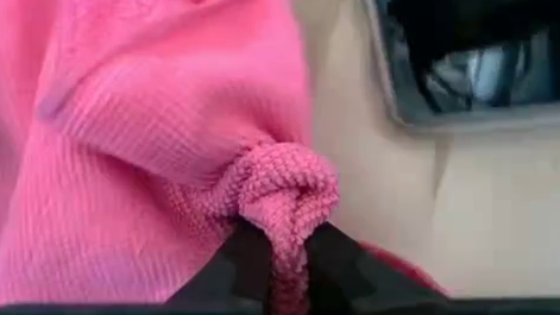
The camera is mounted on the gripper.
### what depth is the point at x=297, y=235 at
Close to 82 mm.

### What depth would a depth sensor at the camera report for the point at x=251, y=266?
Roughly 69 mm.

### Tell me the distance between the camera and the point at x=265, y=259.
Somewhere near 72 mm.

